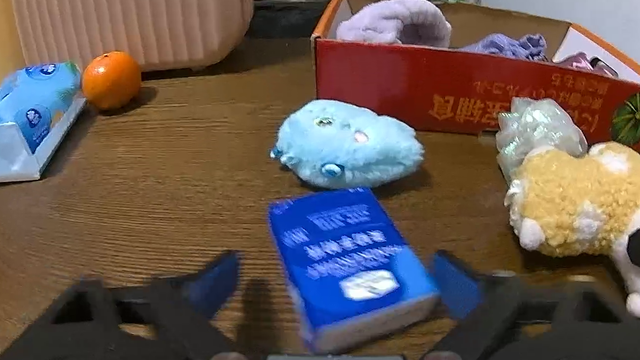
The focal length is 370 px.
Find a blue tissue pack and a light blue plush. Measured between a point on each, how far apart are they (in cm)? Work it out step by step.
Blue tissue pack: at (352, 267), depth ≈ 14.4 cm
Light blue plush: at (347, 152), depth ≈ 20.2 cm
Difference across the image ≈ 4.8 cm
Depth difference = 20.2 - 14.4 = 5.8 cm
Straight-line distance = √(difference across the image² + depth difference²) = √(4.8² + 5.8²) = 7.5 cm
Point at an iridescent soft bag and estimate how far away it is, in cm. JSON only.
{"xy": [536, 130], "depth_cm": 20.4}
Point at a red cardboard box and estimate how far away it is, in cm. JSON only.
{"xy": [438, 93], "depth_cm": 26.2}
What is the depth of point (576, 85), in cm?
24.0
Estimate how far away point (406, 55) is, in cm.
24.5
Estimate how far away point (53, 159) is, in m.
0.249
